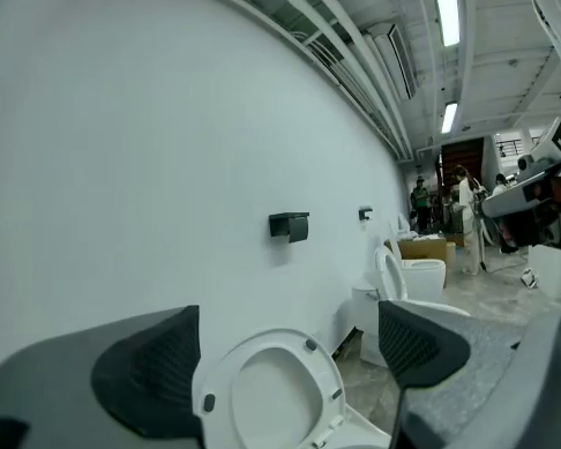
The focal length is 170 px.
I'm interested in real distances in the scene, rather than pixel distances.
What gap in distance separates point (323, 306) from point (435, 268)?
138.4 centimetres

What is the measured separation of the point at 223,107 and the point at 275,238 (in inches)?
25.33

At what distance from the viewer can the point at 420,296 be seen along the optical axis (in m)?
1.473

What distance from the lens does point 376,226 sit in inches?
80.69

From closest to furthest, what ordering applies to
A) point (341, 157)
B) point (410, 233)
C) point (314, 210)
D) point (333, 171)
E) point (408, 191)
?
point (314, 210) → point (333, 171) → point (341, 157) → point (410, 233) → point (408, 191)

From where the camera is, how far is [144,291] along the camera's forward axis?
437 mm

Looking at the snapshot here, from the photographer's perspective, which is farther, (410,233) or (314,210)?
(410,233)

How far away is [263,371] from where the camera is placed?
32.9 centimetres

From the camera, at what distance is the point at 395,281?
3.592 ft

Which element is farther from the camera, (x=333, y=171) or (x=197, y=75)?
(x=333, y=171)

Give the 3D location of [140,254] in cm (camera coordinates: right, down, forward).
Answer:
(-41.4, 8.8, 44.3)

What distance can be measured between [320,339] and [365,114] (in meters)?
2.814

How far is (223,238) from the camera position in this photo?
64.3 centimetres

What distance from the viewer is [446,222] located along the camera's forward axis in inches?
152.32

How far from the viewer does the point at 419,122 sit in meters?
2.794

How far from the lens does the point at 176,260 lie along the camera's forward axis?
1.695 ft

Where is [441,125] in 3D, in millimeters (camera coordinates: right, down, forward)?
(3534, -2228, 2655)

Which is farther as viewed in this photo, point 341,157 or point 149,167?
point 341,157

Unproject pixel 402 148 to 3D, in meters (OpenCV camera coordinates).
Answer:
(3.067, -1.953, 3.640)

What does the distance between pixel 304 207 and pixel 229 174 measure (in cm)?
48.7

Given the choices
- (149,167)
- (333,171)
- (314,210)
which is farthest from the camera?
(333,171)

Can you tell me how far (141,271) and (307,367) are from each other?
535 mm

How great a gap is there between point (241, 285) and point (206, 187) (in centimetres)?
40.1
